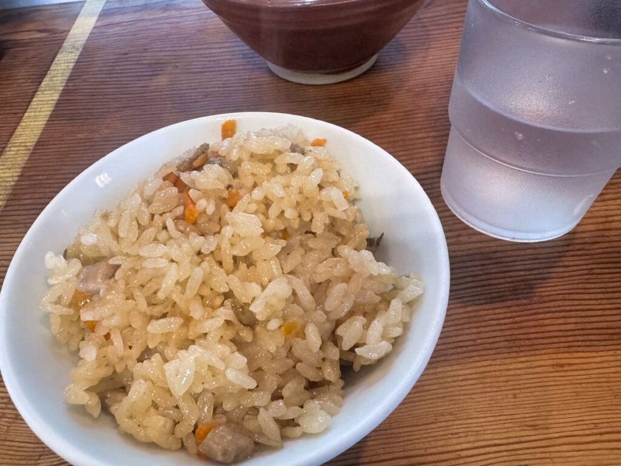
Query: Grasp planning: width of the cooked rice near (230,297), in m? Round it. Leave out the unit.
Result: 0.09
